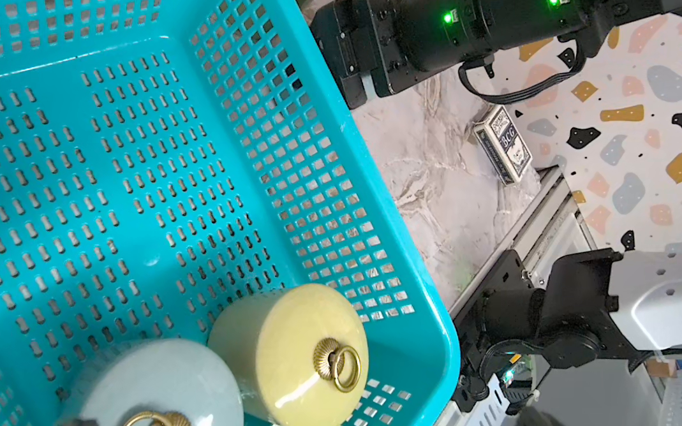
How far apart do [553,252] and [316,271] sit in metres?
0.420

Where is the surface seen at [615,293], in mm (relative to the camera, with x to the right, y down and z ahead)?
(226, 62, 377)

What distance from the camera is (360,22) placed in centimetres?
28.6

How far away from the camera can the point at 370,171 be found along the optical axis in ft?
0.961

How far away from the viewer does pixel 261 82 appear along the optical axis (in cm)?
30.0

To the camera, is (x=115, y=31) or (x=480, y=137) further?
(x=480, y=137)

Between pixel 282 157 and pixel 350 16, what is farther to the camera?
pixel 282 157

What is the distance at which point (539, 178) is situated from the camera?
68.7 cm

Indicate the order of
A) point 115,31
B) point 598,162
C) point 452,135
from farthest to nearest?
point 598,162 > point 452,135 > point 115,31

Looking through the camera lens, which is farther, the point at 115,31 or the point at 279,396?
the point at 115,31

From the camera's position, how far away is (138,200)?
0.292 metres

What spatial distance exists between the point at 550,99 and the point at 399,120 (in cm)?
30.1

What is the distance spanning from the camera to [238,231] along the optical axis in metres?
0.336

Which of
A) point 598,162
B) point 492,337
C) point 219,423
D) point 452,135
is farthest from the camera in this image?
point 598,162

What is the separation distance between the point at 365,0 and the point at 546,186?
1.606ft

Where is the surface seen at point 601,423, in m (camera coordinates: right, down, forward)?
(0.348, 0.264, 0.619)

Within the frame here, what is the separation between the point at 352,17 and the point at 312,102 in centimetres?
6.2

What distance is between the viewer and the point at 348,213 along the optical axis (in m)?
0.309

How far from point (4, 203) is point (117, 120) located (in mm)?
86

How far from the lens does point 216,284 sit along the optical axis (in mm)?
317

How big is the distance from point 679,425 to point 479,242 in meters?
0.427

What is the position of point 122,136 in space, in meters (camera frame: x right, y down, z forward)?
(-0.156, -0.051, 0.291)

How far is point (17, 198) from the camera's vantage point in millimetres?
247
